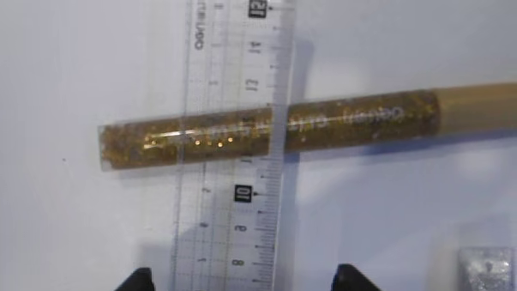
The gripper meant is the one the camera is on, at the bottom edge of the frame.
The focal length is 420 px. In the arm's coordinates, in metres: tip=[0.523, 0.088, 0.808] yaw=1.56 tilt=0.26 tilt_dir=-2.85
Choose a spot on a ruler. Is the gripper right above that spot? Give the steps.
Ruler: at (235, 215)
Where the gripper would land: (240, 277)
Gap right in the picture ≈ -0.001 m
Gap up in the picture ≈ 0.017 m
Picture right, in the arm's axes = (cos(yaw), sin(yaw)) = (cos(1.56), sin(1.56)) = (0.011, 1.000)
Picture up, in the arm's axes = (-sin(yaw), cos(yaw)) = (-1.000, 0.011)
Move = gap right × picture right + gap up × picture up = -0.001 × (0.011, 1.000) + 0.017 × (-1.000, 0.011) = (-0.017, -0.001) m
New position = tip + move = (0.523, 0.088) + (-0.017, -0.001) = (0.506, 0.087) m
Distance to move = √((-0.017)² + (-0.001)²) = 0.017 m
Lined up (within 0.02 m)? 0.017 < 0.02, so yes
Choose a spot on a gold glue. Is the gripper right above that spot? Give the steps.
Gold glue: at (268, 129)
Where the gripper would land: (240, 277)
Gap right in the picture ≈ 0.009 m
Gap up in the picture ≈ 0.042 m
Picture right, in the arm's axes = (cos(yaw), sin(yaw)) = (cos(1.56), sin(1.56)) = (0.011, 1.000)
Picture up, in the arm's axes = (-sin(yaw), cos(yaw)) = (-1.000, 0.011)
Move = gap right × picture right + gap up × picture up = 0.009 × (0.011, 1.000) + 0.042 × (-1.000, 0.011) = (-0.042, 0.009) m
New position = tip + move = (0.523, 0.088) + (-0.042, 0.009) = (0.481, 0.097) m
Distance to move = √((-0.042)² + 0.009²) = 0.043 m
Lined up (within 0.02 m)? 0.043 ≥ 0.02, so no
